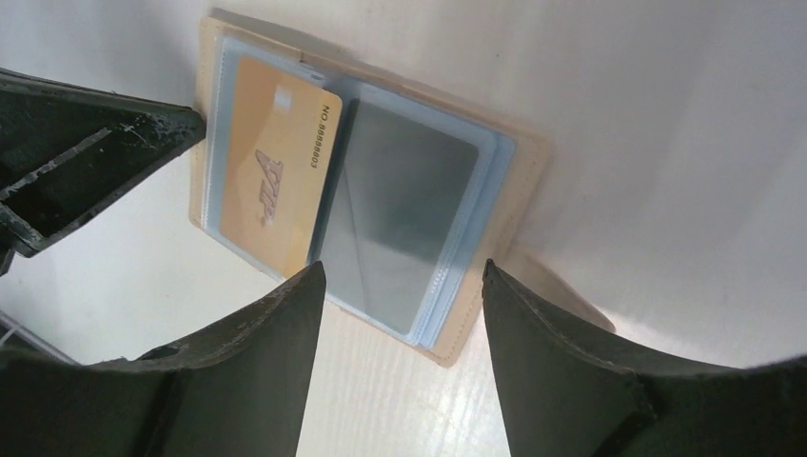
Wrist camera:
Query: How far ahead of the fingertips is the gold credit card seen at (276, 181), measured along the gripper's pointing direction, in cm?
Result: About 4.6 cm.
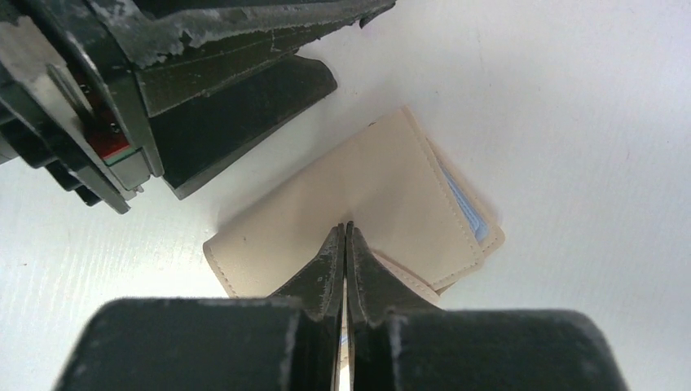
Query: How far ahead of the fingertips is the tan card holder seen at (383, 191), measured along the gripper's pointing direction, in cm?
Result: About 1.5 cm.
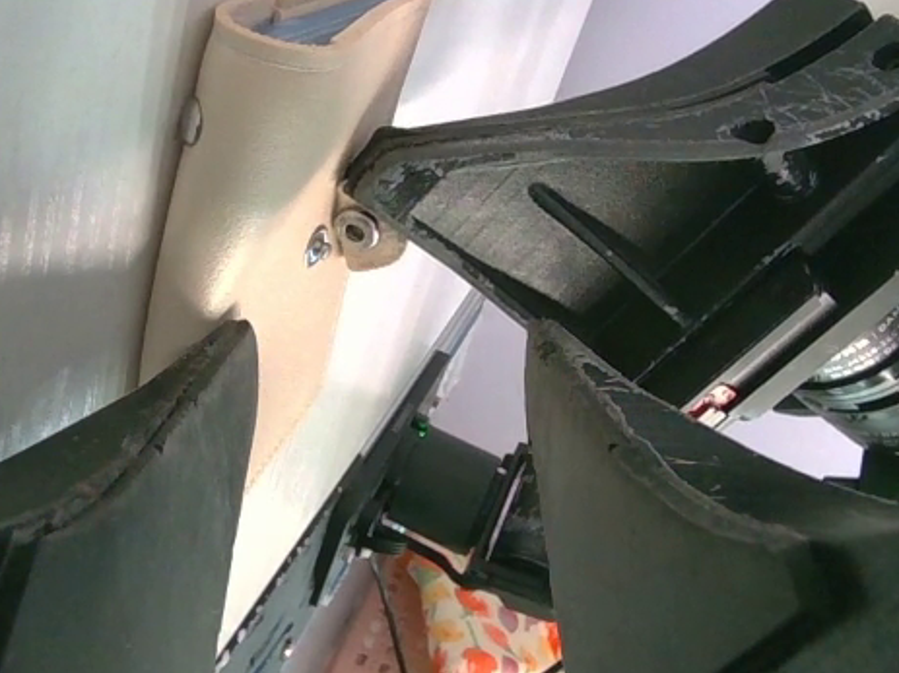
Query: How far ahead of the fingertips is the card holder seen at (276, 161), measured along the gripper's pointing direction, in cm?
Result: About 1.2 cm.
